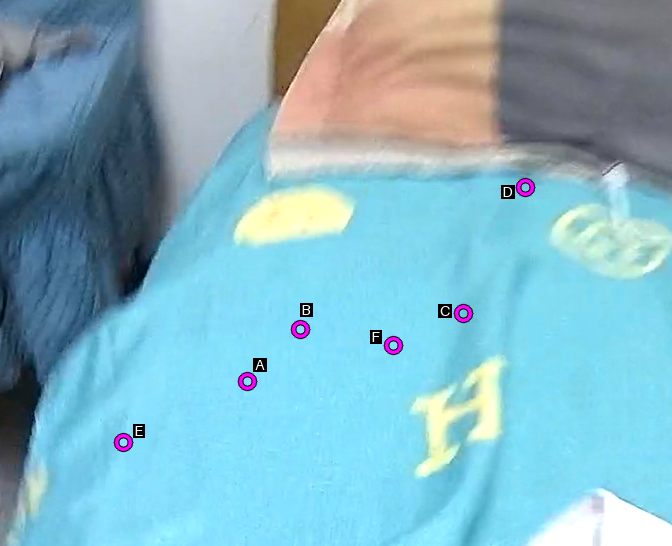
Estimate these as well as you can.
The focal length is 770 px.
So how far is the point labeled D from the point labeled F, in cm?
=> approx. 20.8 centimetres
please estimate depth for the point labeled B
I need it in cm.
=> approx. 34.8 centimetres
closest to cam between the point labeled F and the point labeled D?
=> the point labeled F
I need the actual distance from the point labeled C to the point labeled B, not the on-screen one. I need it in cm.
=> approx. 7.5 centimetres
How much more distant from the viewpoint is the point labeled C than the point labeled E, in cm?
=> approx. 5.3 centimetres
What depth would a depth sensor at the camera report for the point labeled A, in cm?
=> approx. 31.8 centimetres
